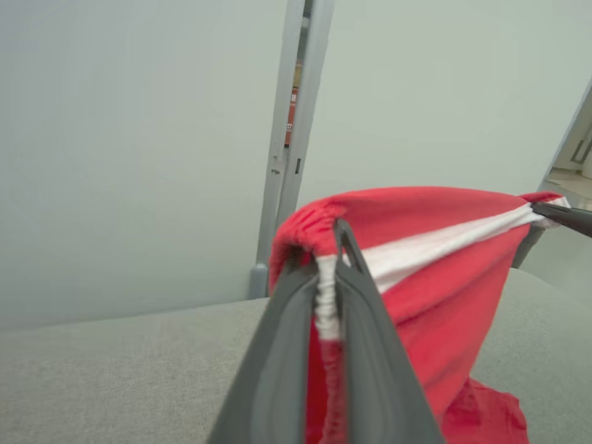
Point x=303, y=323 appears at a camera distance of 2.7 inches.
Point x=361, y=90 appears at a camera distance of 23.5 inches.
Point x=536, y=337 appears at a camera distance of 16.8 inches.
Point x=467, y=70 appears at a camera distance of 26.1 inches.
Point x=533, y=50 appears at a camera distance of 27.9 inches.
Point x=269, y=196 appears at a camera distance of 25.3 inches.
